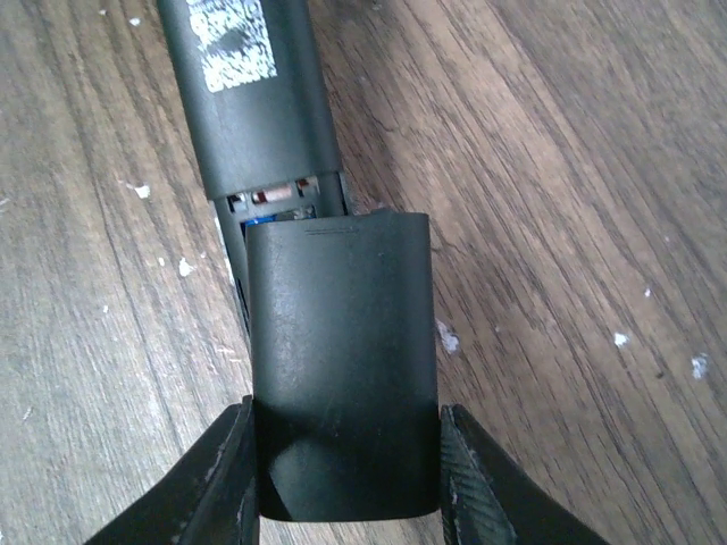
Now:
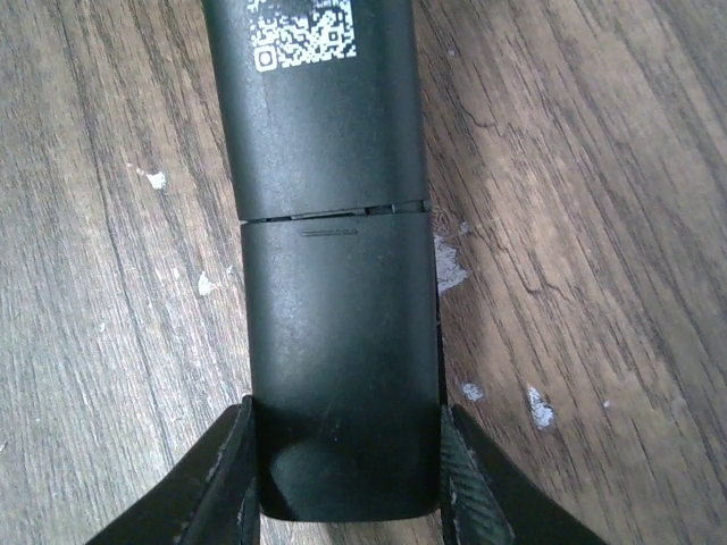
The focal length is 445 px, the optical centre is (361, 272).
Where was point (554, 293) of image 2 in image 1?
[452, 249]
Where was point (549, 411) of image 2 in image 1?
[455, 339]
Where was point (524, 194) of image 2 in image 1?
[424, 178]
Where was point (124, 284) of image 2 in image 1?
[121, 273]
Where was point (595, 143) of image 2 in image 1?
[474, 136]
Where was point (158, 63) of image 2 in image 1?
[139, 102]
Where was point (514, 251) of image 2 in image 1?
hidden
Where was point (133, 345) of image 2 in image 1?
[130, 320]
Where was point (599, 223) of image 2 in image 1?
[481, 194]
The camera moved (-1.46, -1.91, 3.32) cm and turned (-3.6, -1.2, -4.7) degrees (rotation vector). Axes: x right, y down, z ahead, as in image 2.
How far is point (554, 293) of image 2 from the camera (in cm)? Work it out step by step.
In image 1: (452, 249)
Lens distortion: small
With the camera's turn undone = (452, 249) rotated by (3.6, 1.2, 4.7) degrees = (465, 229)
Shift in x = 465 - 554 = -89 px
Pixels from centre = 465 - 361 = 104 px
Depth = (focal length * move right - pixels from centre * move ahead) / shift = (445 * (-1.46) - 104 * 3.32) / (-89) = (-649.7 - 345.28) / (-89) = -994.98 / (-89) = 11.2 cm
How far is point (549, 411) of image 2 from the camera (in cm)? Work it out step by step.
In image 1: (455, 339)
Lens distortion: small
With the camera's turn undone = (455, 339) rotated by (3.6, 1.2, 4.7) degrees = (459, 319)
Shift in y = 319 - 411 = -92 px
Pixels from centre = 319 - 272 = 47 px
Depth = (focal length * move down - pixels from centre * move ahead) / shift = (445 * (-1.91) - 47 * 3.32) / (-92) = (-849.95 - 156.04) / (-92) = -1005.99 / (-92) = 10.9 cm
